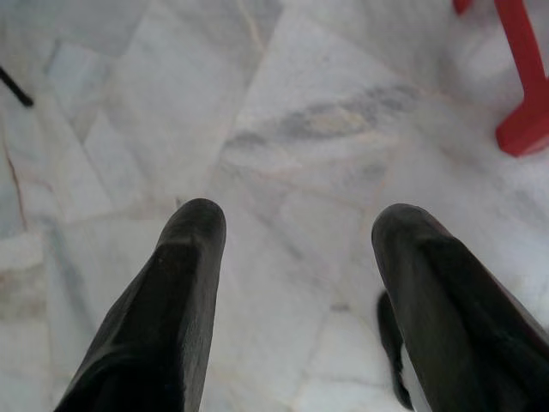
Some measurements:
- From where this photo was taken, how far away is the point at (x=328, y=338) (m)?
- 0.630 meters
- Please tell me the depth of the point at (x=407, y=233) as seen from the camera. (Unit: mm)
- 84 millimeters
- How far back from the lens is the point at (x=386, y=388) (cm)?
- 60.0 centimeters
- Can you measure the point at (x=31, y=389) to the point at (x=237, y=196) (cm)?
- 63.7 centimeters
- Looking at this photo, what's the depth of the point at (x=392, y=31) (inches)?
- 27.2 inches
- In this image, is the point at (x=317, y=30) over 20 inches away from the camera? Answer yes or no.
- yes
